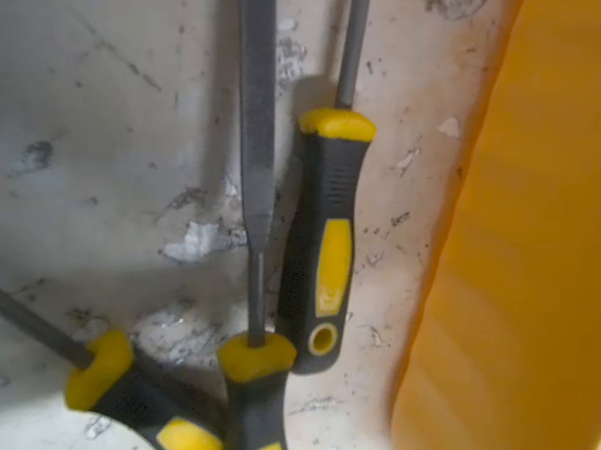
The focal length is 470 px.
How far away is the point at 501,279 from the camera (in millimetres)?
117

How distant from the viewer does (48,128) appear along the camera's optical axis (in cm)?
8.9

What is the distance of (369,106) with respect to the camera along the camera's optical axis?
11.7 cm

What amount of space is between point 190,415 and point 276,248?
42 mm

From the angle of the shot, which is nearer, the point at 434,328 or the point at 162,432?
the point at 162,432

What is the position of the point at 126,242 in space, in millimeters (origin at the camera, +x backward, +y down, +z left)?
(-103, 3, 37)

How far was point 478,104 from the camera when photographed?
131 mm

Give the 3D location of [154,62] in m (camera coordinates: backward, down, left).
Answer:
(-0.093, -0.030, 0.028)

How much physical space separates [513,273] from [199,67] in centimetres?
8.6

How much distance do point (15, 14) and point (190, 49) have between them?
30 millimetres

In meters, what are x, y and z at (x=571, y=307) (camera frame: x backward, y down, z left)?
(-0.097, 0.016, -0.057)

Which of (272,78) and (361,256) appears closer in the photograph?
(272,78)

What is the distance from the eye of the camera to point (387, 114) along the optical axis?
12.0 cm

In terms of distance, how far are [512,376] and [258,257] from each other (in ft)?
0.22

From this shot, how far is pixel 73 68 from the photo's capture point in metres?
0.09

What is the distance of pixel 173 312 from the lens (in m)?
0.11

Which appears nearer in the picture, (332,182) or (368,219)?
(332,182)

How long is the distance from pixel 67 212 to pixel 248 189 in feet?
0.12

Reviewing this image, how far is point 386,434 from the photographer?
0.17 meters

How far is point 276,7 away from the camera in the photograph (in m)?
0.09

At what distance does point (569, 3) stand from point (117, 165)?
10.6cm
